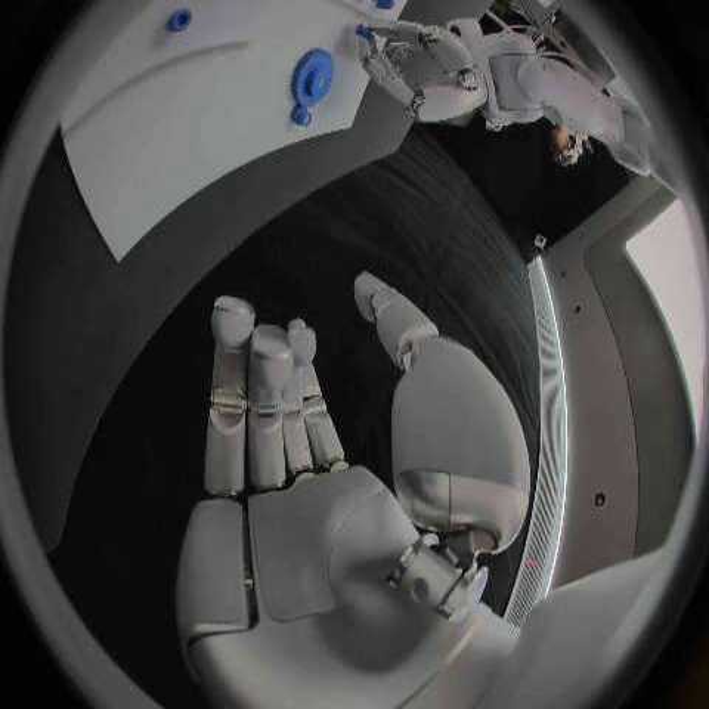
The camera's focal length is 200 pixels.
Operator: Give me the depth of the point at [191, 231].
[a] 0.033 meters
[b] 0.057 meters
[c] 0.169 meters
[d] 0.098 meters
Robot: c
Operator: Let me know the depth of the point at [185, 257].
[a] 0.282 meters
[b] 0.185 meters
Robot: b
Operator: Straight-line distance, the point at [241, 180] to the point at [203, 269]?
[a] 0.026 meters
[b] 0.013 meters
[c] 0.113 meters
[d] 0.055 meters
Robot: c
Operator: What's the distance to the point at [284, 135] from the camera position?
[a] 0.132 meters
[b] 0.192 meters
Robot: b
